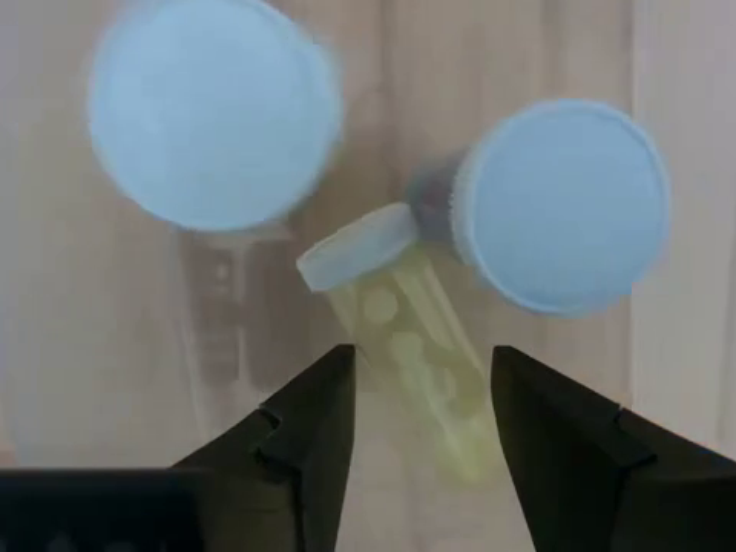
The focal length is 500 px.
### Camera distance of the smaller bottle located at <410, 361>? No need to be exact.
About 13 centimetres.

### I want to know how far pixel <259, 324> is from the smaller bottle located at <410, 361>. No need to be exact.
About 4 centimetres apart.

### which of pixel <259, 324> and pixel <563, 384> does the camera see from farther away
Pixel <259, 324> is deeper.

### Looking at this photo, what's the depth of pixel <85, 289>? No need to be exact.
12 centimetres.

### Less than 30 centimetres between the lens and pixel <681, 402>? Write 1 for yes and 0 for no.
1

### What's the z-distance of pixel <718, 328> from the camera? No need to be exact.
The camera is 14 centimetres from pixel <718, 328>.

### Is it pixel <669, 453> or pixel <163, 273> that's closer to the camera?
Should be pixel <669, 453>.

